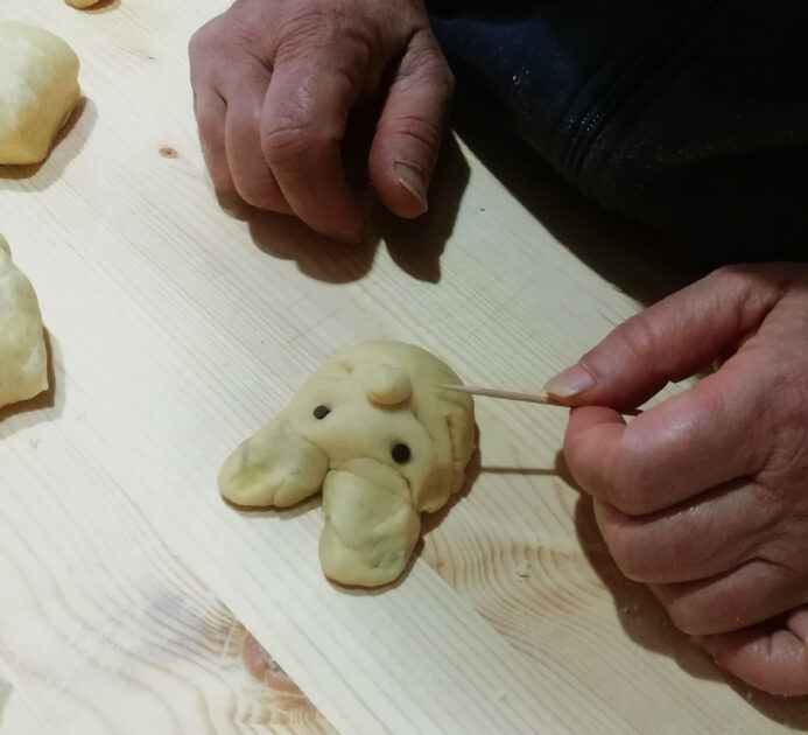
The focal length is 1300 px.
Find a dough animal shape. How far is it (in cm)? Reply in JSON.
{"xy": [362, 456], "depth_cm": 40.6}
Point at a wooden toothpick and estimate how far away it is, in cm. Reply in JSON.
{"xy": [517, 397], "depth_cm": 41.5}
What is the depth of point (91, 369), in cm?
44.4
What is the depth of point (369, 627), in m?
0.399
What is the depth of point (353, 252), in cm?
47.9
